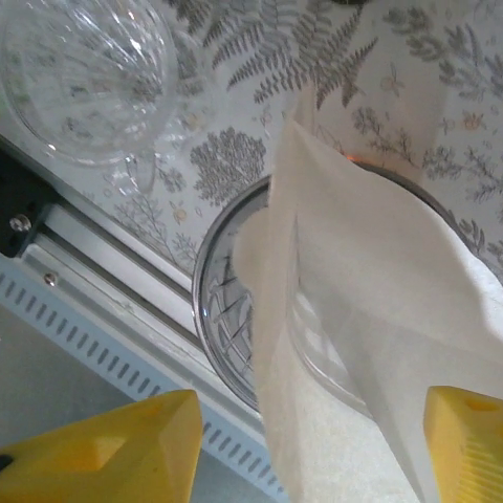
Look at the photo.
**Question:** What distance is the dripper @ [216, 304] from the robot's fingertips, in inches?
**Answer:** about 3.1 in

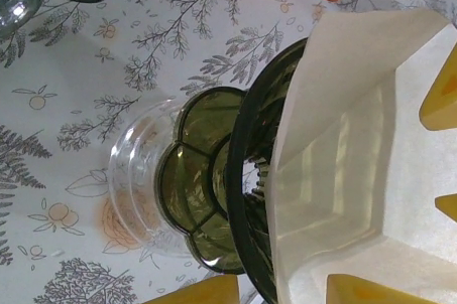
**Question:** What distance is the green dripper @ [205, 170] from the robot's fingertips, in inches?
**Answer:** about 3.9 in

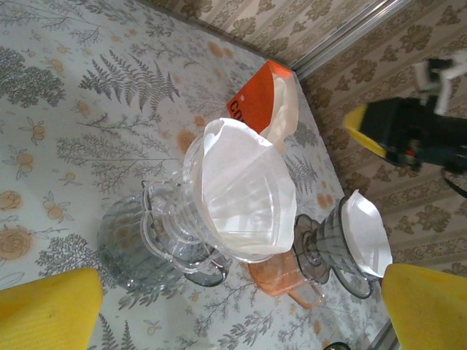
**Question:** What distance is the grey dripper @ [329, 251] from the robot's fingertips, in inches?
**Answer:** about 10.9 in

